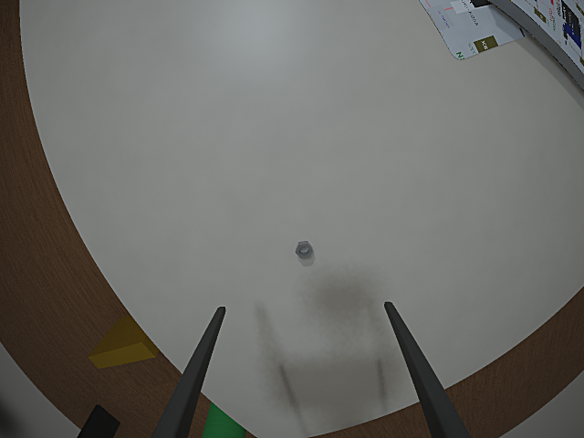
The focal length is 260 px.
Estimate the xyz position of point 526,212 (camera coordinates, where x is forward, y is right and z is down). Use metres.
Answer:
(0.211, 0.265, -0.008)

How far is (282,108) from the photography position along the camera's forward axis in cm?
19.1

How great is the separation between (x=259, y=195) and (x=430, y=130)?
0.510 feet

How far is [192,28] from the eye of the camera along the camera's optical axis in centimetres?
17.0

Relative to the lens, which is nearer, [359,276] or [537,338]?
[359,276]

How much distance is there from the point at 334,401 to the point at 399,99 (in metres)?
0.36

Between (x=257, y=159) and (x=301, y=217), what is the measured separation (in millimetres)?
60

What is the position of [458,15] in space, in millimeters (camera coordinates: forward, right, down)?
(157, 154, -193)

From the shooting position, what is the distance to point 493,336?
263 millimetres

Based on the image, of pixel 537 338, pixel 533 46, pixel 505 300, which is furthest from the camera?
pixel 537 338

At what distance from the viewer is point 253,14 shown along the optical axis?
167 millimetres

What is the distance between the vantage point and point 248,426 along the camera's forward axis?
31.4 centimetres

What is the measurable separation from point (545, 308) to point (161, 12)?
617 millimetres

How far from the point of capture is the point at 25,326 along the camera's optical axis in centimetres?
131.9

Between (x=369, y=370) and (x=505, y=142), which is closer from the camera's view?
(x=505, y=142)

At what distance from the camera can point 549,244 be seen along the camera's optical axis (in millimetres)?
223

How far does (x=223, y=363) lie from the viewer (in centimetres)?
26.8

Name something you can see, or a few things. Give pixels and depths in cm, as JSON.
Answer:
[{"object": "nut", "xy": [306, 254], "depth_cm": 22.1}]
